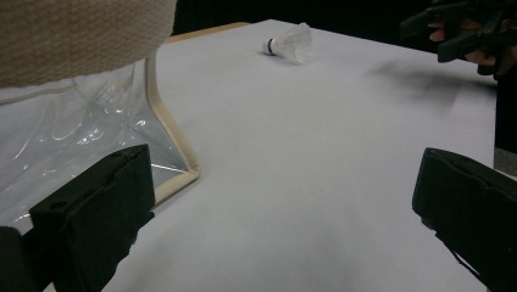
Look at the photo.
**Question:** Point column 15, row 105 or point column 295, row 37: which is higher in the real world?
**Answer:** Point column 295, row 37

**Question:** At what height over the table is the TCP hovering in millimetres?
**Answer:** 74 millimeters

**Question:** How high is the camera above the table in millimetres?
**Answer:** 148 millimeters

